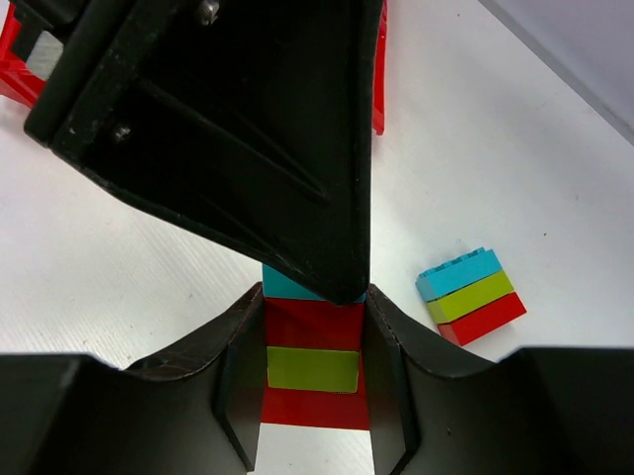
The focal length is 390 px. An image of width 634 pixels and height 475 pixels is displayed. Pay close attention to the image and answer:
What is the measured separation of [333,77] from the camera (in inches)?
3.03

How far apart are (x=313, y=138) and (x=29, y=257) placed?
0.352m

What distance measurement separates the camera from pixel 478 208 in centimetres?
36.6

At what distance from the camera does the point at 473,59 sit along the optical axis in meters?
0.409

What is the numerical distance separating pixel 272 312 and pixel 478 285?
9.47 inches

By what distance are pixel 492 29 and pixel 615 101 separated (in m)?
0.152

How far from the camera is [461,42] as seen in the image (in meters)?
0.415

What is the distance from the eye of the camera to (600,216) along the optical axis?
37.1cm

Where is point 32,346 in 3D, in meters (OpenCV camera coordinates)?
(-0.230, 0.091, 0.315)

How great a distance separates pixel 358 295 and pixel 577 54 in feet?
1.520

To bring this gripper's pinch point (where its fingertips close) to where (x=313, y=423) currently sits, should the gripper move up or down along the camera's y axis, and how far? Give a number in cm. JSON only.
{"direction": "down", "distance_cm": 4.7}

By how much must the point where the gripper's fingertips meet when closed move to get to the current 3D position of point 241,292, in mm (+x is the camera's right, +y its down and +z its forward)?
(-62, 28, 186)

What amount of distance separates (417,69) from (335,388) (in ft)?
1.195

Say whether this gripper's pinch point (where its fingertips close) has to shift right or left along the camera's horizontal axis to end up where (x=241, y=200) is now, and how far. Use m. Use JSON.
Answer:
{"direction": "left", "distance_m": 0.017}

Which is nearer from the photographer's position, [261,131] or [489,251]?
[261,131]

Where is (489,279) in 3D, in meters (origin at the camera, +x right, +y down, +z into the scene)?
(0.144, 0.036, 0.317)

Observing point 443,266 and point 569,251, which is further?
point 569,251

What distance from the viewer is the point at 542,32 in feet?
1.415

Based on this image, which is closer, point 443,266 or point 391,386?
point 391,386

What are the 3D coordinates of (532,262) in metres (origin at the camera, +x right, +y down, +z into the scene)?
(0.200, 0.025, 0.355)

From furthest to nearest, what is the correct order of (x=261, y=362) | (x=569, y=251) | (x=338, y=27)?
1. (x=569, y=251)
2. (x=261, y=362)
3. (x=338, y=27)

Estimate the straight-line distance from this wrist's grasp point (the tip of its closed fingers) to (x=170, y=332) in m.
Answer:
0.219

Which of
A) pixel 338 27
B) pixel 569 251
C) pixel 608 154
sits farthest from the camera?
pixel 608 154

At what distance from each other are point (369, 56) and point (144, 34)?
3.9cm

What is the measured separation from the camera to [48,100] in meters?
0.068

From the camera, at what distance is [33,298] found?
0.325 meters

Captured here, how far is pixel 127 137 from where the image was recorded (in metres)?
0.078
